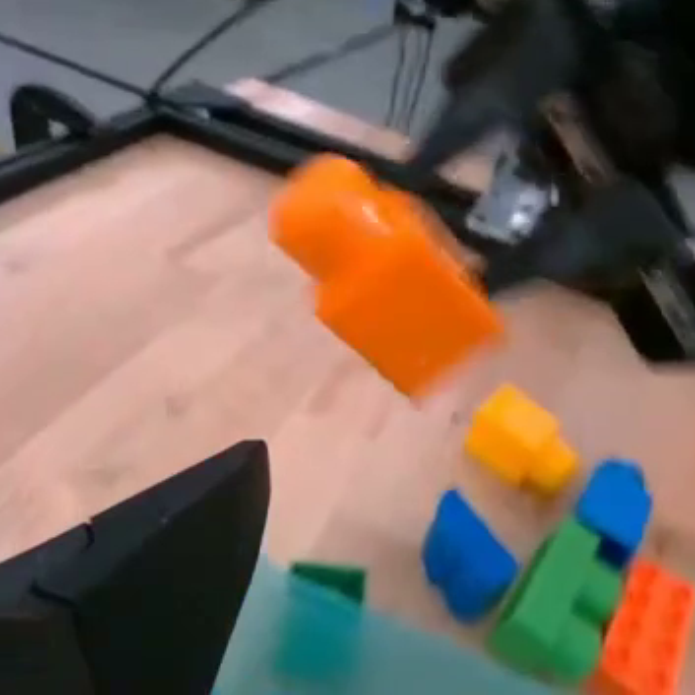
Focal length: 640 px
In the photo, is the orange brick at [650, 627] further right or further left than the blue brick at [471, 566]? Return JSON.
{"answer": "right"}

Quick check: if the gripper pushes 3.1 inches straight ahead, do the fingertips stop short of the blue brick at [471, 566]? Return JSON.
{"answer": true}

